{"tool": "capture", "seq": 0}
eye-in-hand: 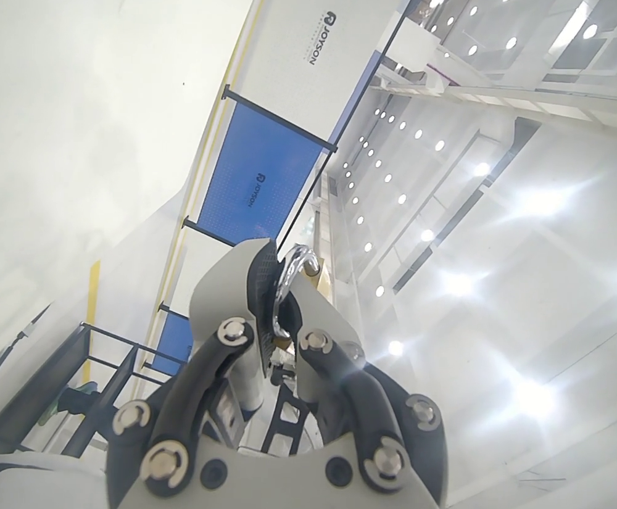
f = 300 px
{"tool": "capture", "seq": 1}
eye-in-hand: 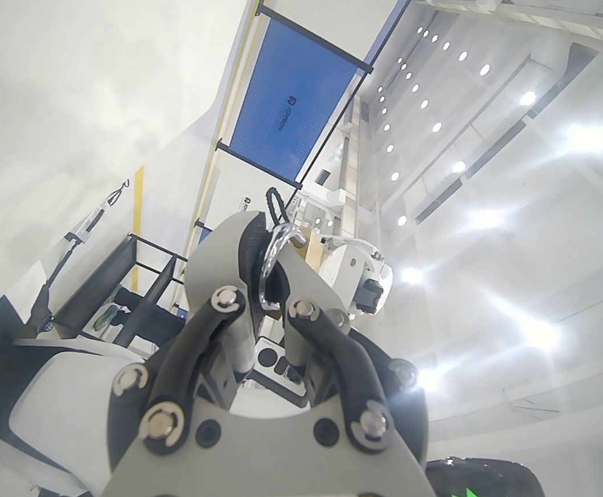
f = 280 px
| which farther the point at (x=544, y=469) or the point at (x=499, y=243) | point at (x=499, y=243) |
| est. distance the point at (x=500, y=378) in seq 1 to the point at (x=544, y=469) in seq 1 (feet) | 4.5 |
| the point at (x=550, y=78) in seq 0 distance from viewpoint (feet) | 17.9 |
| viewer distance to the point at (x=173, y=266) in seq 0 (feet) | 12.8 |
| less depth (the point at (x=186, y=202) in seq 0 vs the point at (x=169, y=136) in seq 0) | point at (x=169, y=136) in seq 0 |
